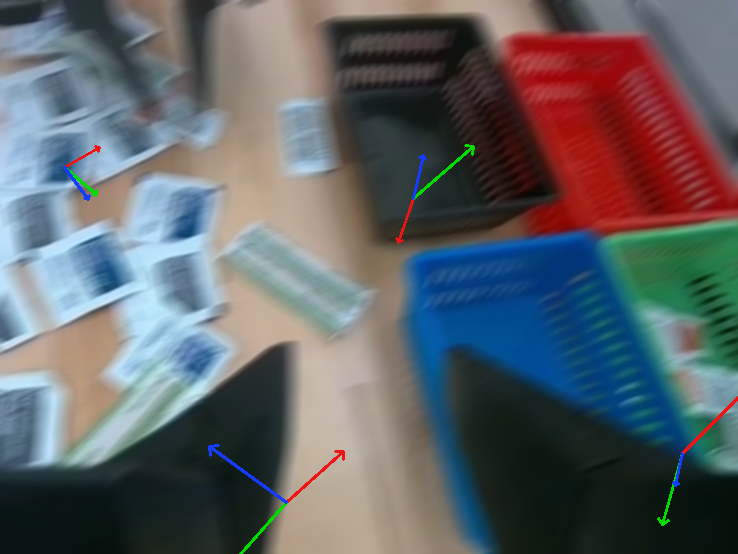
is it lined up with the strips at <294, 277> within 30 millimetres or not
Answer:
No
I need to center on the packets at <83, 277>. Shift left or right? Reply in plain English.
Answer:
It's left for the packets at <83, 277>.
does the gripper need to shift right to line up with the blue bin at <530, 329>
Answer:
Yes
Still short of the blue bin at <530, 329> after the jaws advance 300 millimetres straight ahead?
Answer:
No
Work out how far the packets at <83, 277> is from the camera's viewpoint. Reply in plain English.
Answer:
About 281 millimetres from the camera.
